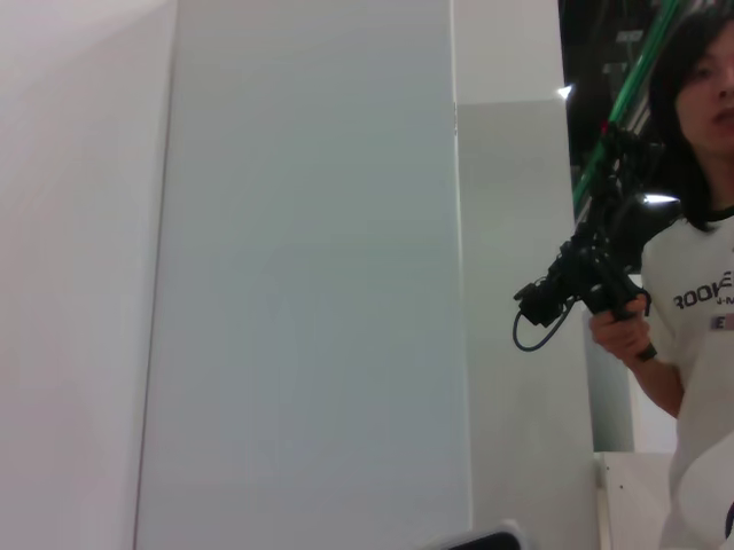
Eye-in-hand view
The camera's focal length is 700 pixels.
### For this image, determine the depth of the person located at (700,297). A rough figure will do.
1076 mm.

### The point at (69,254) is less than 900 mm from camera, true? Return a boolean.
True

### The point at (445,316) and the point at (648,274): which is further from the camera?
The point at (648,274).

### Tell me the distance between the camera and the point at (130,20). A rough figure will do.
860 mm.

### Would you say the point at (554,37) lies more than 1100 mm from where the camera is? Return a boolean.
True

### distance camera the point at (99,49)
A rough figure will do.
780 mm.

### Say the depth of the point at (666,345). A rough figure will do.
1149 mm.

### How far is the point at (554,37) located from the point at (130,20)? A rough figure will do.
1588 mm.

